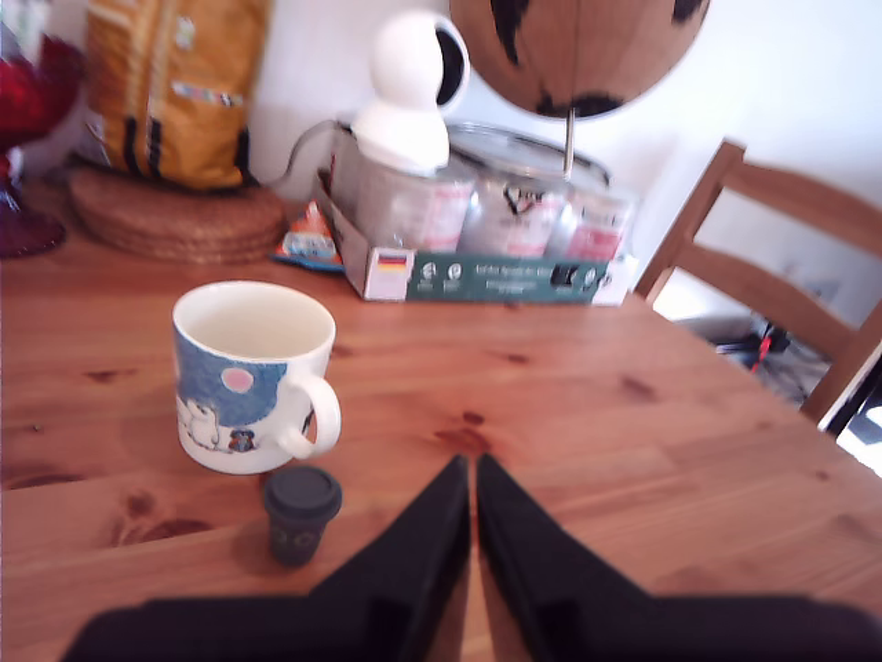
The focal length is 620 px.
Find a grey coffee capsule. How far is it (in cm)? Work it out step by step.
Pixel: (302, 512)
Edges: (299, 465), (310, 559)
Span in pixels = √((310 - 299)² + (559 - 465)²) = 95 px
True span ≈ 4.7 cm
Depth = focal length · true span / span in pixels = 620 · 4.7 / 95 = 30.7 cm
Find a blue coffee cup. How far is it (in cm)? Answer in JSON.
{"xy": [254, 375], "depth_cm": 30.5}
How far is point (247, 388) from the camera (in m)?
0.309
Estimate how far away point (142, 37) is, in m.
0.509
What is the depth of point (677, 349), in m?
0.643
